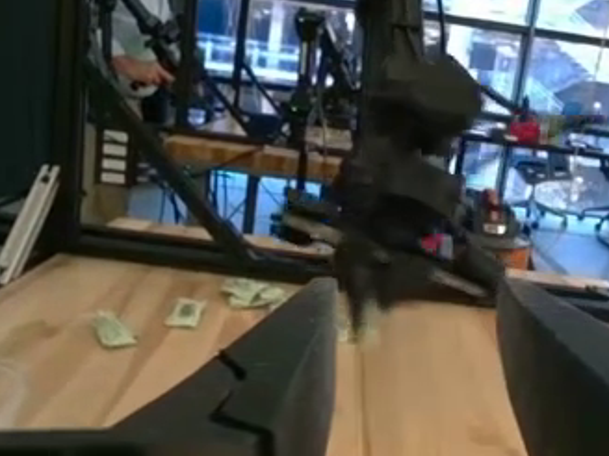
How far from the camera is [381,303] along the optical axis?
0.459 metres

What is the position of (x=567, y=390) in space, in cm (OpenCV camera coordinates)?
(3.3, 2.0, 7.3)

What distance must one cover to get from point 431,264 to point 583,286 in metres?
0.462

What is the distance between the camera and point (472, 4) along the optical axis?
13.572ft

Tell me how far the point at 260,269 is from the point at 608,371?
692 mm

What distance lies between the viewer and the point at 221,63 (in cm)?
393.5

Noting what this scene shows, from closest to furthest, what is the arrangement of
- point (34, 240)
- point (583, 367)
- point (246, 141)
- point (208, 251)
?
point (583, 367) < point (34, 240) < point (208, 251) < point (246, 141)

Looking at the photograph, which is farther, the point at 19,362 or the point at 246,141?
the point at 246,141

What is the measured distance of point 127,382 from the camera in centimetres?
50.0

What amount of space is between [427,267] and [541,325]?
14.90 inches

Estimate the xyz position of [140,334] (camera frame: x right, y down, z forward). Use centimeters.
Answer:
(-14.9, 9.8, 58.1)

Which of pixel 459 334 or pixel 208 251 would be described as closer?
pixel 459 334

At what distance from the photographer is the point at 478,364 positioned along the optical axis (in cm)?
58.9

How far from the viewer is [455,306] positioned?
0.734m

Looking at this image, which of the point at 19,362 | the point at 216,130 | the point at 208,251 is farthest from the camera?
the point at 216,130

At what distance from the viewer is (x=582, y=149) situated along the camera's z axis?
13.641 feet

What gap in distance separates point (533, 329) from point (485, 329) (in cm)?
62.6

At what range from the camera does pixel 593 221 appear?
4.275 meters

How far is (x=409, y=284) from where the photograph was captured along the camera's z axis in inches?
18.17

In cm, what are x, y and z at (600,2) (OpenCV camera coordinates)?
(208.0, -158.6, 398.9)

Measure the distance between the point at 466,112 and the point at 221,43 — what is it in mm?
3694

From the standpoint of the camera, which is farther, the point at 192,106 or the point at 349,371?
the point at 192,106

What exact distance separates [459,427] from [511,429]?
0.044 metres
